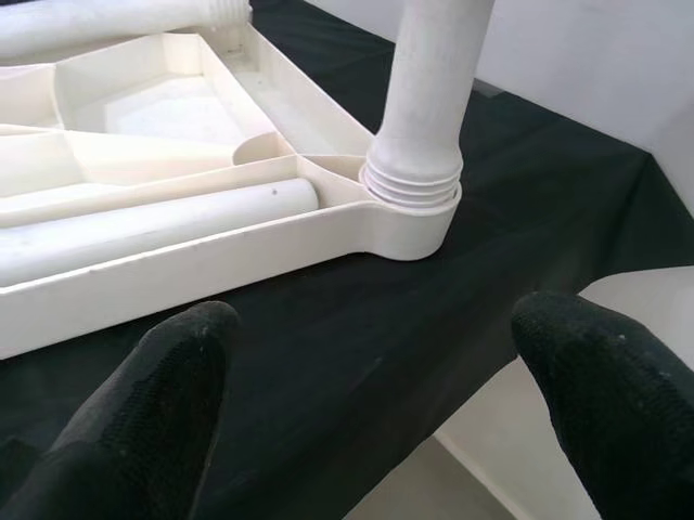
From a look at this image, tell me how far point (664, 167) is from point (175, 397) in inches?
17.90

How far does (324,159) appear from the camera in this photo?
234 millimetres

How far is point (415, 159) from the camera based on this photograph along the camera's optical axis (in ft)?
0.66

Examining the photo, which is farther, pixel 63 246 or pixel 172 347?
pixel 63 246

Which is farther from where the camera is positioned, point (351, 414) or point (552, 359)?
point (351, 414)

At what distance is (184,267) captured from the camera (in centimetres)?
18.2

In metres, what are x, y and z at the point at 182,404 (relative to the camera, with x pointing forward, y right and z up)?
(0.071, -0.028, -0.024)

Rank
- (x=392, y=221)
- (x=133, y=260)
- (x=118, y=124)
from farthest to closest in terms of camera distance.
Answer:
(x=118, y=124)
(x=392, y=221)
(x=133, y=260)

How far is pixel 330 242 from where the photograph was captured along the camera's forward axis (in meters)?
0.22

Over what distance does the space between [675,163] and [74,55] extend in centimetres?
50.6

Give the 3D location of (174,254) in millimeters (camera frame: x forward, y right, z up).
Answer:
(173, -71, 3)

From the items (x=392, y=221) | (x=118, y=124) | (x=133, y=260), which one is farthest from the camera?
(x=118, y=124)

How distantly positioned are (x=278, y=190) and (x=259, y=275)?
44mm

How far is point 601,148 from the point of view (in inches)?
14.73

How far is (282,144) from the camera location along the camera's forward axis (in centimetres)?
25.0

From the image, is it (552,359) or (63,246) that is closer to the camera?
(552,359)

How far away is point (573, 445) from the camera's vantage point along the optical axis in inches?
3.08

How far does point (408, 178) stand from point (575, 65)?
1.069 ft

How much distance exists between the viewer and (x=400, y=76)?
0.624 ft

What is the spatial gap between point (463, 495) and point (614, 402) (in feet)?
3.09

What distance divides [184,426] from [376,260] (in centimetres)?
17.3

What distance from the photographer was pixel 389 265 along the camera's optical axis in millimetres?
237

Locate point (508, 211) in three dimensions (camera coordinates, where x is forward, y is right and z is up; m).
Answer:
(0.288, 0.103, 0.032)
